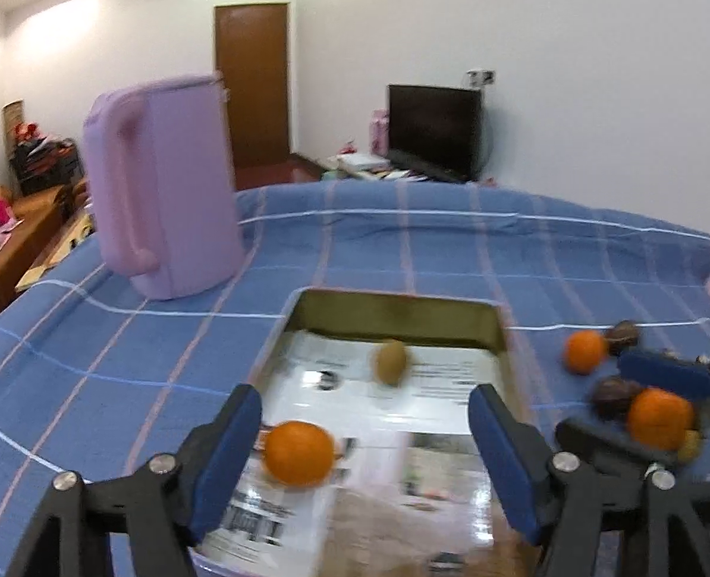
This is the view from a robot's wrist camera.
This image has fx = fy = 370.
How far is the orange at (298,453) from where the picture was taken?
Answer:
16.3 centimetres
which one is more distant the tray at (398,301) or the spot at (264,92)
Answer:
the spot at (264,92)
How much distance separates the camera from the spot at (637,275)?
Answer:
37.4 centimetres
